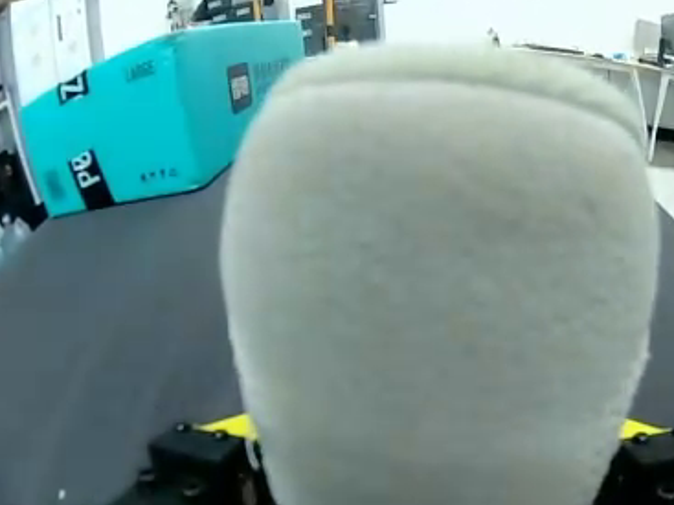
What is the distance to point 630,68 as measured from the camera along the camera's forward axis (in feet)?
6.253

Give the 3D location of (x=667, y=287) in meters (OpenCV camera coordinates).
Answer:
(0.178, 0.017, 0.154)

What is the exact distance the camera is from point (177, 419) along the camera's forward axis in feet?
0.475

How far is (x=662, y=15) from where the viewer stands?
1.787 meters

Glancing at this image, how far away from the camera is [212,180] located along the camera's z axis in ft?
1.259

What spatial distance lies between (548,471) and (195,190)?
38.0 centimetres

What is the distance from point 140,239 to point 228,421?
0.261m

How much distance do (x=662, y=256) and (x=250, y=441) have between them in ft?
0.799

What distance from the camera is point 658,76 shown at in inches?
78.92

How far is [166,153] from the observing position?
0.350m

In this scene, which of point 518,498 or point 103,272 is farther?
point 103,272

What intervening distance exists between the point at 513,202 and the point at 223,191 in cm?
34.4

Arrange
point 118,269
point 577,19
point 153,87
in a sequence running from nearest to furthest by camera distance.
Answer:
point 118,269 → point 153,87 → point 577,19

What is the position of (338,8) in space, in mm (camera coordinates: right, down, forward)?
(-82, -1679, 2303)

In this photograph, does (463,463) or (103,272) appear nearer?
(463,463)

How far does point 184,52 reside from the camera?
0.308 m

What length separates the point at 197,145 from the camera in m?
0.354

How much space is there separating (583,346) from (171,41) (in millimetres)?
371

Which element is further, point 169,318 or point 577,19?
point 577,19

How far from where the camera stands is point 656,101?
2.129 m

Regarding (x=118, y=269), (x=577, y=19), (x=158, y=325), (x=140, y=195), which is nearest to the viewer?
(x=158, y=325)

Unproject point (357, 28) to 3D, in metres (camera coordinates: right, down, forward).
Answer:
(0.059, -1.548, 2.368)

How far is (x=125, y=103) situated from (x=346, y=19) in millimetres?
2497
